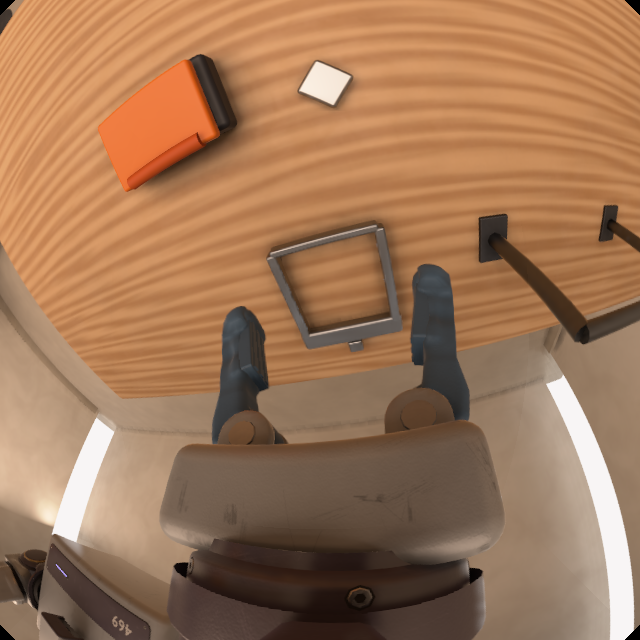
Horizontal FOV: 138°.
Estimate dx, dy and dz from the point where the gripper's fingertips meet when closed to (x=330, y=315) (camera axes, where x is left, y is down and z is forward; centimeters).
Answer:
(-0.8, 0.2, 22.7)

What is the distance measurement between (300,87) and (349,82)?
0.144 feet

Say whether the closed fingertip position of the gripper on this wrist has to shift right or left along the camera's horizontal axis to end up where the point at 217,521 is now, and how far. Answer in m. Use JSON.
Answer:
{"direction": "left", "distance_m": 0.026}

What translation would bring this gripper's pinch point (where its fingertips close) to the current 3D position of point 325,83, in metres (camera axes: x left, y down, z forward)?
(0.001, -0.202, 0.048)

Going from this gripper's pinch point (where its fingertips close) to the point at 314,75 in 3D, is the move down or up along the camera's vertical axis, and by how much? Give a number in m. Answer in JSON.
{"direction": "up", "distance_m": 0.208}

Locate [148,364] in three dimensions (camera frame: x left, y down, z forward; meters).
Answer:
(0.337, 0.088, 0.445)

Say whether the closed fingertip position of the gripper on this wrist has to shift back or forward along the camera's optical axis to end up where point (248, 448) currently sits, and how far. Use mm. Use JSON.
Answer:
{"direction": "back", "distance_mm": 70}

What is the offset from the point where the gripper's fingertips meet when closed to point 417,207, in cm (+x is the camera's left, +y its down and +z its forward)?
(-9.7, -11.1, 12.9)

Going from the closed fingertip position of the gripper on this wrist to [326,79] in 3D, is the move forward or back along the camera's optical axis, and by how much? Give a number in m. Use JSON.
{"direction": "forward", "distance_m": 0.045}

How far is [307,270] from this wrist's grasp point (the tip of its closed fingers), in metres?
0.19

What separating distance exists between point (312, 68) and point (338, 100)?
4.0cm

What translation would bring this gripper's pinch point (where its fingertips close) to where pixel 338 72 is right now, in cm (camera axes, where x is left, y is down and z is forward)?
(-1.0, -21.0, 4.0)

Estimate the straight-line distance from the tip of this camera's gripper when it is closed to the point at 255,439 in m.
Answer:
0.07

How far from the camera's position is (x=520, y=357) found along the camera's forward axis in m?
1.53

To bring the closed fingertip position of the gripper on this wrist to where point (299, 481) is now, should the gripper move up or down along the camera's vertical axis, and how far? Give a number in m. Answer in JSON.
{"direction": "down", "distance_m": 0.037}

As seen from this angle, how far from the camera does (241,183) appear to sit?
9.54 inches

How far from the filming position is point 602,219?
211mm

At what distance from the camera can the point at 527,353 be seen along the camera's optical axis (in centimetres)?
150.0

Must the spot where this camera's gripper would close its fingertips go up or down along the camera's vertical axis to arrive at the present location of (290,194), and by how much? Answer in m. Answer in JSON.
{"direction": "up", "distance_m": 0.120}

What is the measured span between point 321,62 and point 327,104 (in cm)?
4.4
